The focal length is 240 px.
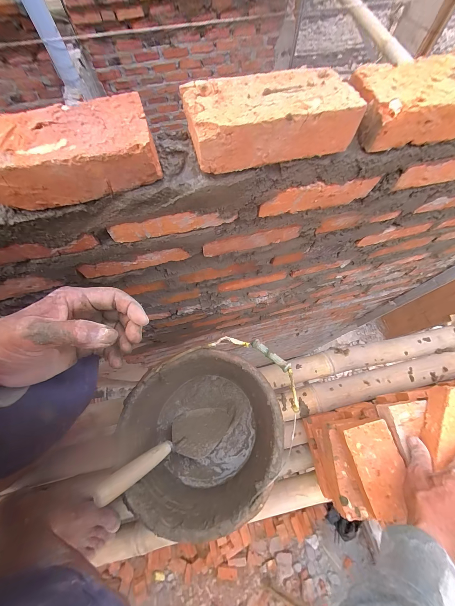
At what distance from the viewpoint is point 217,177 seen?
24.4 cm

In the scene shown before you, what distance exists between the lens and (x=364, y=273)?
0.65 m

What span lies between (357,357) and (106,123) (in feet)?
2.26

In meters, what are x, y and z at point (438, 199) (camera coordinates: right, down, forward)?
(0.340, -0.167, 0.380)

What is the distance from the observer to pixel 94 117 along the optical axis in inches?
8.37

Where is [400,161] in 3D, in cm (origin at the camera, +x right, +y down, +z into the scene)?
(20.3, -16.6, 27.6)

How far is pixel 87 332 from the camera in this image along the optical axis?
0.20m

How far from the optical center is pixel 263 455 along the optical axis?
1.502 ft

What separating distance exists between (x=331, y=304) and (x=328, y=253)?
1.487ft

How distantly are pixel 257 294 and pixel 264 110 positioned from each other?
0.40m

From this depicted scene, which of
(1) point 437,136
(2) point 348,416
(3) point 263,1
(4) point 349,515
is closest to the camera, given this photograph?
(1) point 437,136

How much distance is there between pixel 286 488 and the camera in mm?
553

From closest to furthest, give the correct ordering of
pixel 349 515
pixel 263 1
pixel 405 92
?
pixel 405 92
pixel 349 515
pixel 263 1

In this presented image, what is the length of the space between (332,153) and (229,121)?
0.386 feet

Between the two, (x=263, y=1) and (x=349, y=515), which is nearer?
(x=349, y=515)

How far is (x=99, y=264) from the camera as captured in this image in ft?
1.05

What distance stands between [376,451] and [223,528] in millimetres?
281

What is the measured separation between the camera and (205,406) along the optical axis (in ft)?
1.74

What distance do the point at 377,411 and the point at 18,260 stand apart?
0.62m

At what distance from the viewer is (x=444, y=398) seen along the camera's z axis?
0.40 metres

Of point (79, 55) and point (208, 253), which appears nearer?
point (79, 55)

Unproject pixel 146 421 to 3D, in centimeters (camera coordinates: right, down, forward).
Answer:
(-15.9, 23.4, 46.4)

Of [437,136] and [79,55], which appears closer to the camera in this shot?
[79,55]
